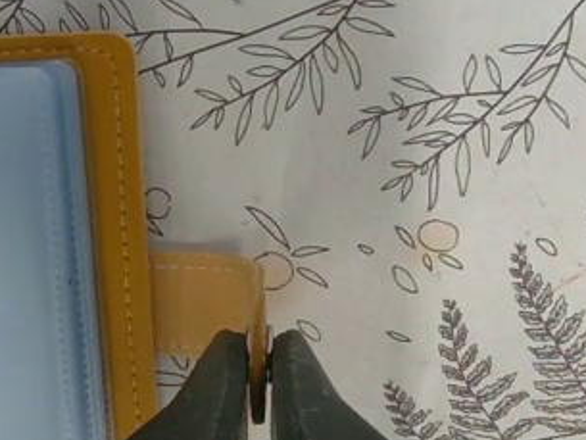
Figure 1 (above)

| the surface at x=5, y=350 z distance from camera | 157 mm |
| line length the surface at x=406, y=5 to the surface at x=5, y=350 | 101 mm |
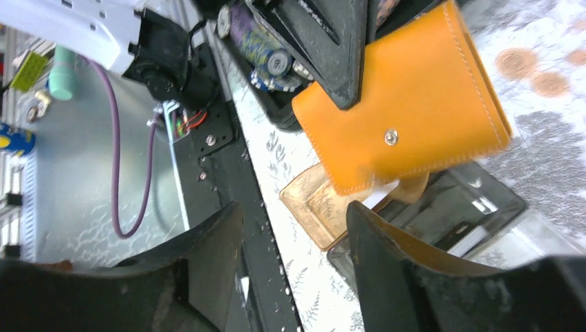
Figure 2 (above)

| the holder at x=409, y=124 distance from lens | 162 mm |
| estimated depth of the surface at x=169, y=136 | 492 mm |
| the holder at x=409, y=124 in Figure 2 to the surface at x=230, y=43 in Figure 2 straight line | 340 mm |
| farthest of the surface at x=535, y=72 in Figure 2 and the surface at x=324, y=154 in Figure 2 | the surface at x=535, y=72 in Figure 2 |
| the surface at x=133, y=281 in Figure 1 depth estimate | 159 mm |
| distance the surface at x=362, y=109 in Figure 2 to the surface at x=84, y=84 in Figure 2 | 670 mm |
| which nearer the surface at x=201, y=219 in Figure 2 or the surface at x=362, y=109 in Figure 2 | the surface at x=362, y=109 in Figure 2 |
